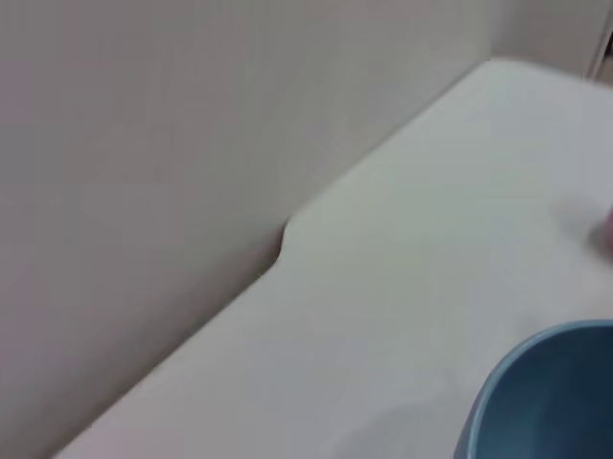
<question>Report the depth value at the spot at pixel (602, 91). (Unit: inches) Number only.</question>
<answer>24.3</answer>
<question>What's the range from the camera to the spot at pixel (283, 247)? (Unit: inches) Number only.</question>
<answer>17.1</answer>
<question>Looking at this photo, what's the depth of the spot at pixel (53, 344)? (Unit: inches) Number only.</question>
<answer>12.2</answer>
